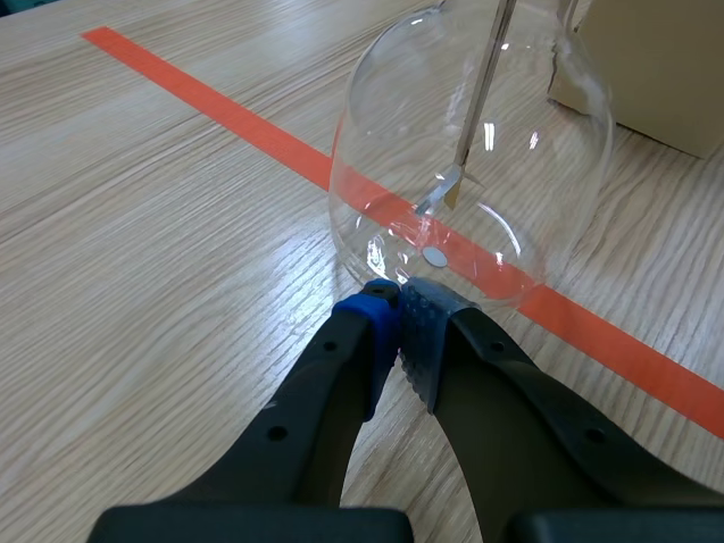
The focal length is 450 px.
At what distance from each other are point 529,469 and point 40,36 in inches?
15.39

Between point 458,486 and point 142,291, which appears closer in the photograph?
point 458,486

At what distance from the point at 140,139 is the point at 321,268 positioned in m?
0.134

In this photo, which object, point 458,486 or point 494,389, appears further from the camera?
point 458,486

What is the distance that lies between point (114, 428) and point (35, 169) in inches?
6.01

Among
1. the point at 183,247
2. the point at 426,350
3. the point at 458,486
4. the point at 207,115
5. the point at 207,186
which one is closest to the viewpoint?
the point at 426,350

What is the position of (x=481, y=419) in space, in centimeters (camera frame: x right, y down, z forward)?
(2.4, 3.0, 9.1)

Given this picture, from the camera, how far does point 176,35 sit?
0.315m

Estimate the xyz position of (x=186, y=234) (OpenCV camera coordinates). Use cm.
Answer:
(-7.8, -1.6, 20.0)

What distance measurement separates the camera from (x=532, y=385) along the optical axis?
0.078 m

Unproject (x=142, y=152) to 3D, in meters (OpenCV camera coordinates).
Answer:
(-0.114, -0.062, 0.234)

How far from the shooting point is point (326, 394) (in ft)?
0.253

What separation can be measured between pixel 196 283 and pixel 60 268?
0.058 m

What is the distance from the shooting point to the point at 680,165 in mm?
246

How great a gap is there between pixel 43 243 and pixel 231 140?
0.103 m

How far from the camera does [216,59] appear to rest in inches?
11.69

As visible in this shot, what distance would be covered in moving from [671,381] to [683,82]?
0.544ft

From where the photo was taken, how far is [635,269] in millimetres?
197

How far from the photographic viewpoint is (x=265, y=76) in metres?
0.285

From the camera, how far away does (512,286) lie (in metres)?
0.181

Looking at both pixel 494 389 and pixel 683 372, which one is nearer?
pixel 494 389

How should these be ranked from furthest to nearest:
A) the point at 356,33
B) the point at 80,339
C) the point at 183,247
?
1. the point at 356,33
2. the point at 183,247
3. the point at 80,339

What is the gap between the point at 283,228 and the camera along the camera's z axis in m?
0.204
